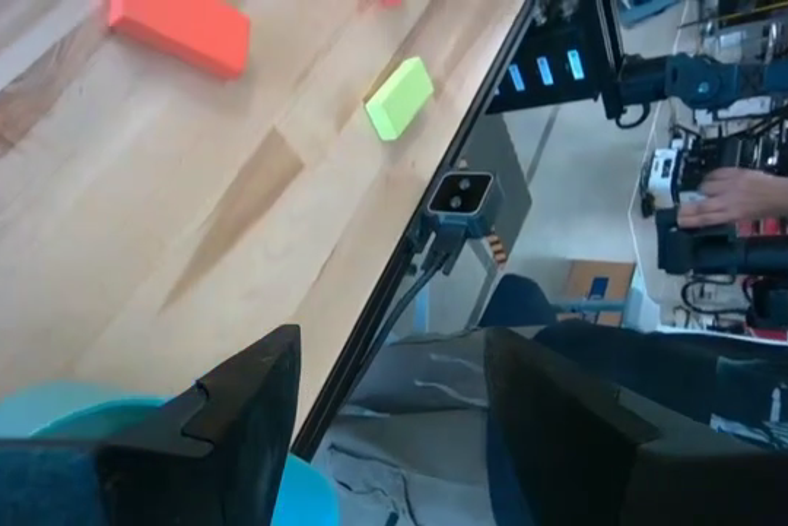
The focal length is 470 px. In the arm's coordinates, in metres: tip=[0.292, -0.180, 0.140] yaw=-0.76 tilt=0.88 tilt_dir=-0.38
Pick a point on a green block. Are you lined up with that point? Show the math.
Green block: pixel (394, 104)
Where the gripper would land if lowered vertically: (120, 295)
Gap right in the picture: about 0.178 m
Gap up in the picture: about 0.119 m
Picture right, in the arm's axes = (cos(yaw), sin(yaw)) = (cos(-0.76), sin(-0.76)) = (0.725, -0.689)
Picture up, in the arm's axes = (-sin(yaw), cos(yaw)) = (0.689, 0.725)
Move = gap right * picture right + gap up * picture up = 0.178 * (0.725, -0.689) + 0.119 * (0.689, 0.725) = (0.211, -0.036) m
Goal = tip + move = (0.292, -0.180) + (0.211, -0.036) = (0.503, -0.216) m
Distance to move = sqrt(0.211^2 + (-0.036)^2) = 0.214 m
Lined up (within 0.02 m)? 0.214 >= 0.02, so no
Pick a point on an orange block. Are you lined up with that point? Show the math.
Orange block: pixel (197, 29)
Where the gripper would land if lowered vertically: (120, 295)
Gap right in the picture: about 0.028 m
Gap up in the picture: about 0.122 m
Picture right, in the arm's axes = (cos(yaw), sin(yaw)) = (cos(-0.76), sin(-0.76)) = (0.725, -0.689)
Picture up, in the arm's axes = (-sin(yaw), cos(yaw)) = (0.689, 0.725)
Move = gap right * picture right + gap up * picture up = 0.028 * (0.725, -0.689) + 0.122 * (0.689, 0.725) = (0.104, 0.069) m
Goal = tip + move = (0.292, -0.180) + (0.104, 0.069) = (0.396, -0.111) m
Distance to move = sqrt(0.104^2 + 0.069^2) = 0.125 m
Lined up (within 0.02 m)? 0.125 >= 0.02, so no
